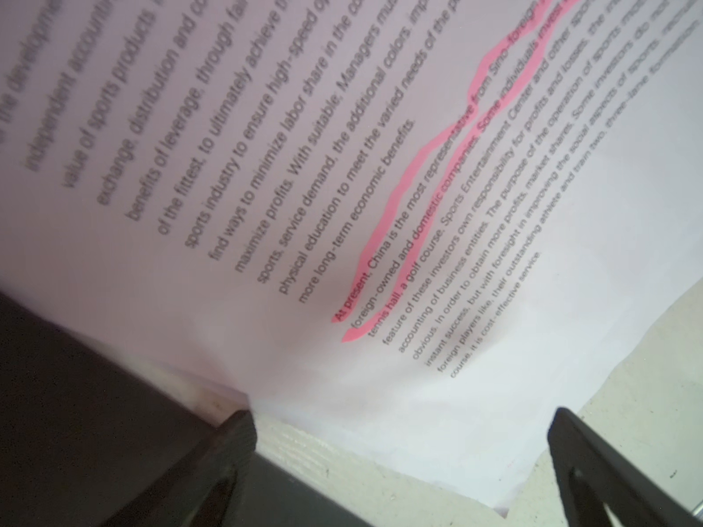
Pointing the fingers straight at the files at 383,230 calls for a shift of 0.1 inches to the left and 2.1 inches up.
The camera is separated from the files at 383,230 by 3.6 inches.
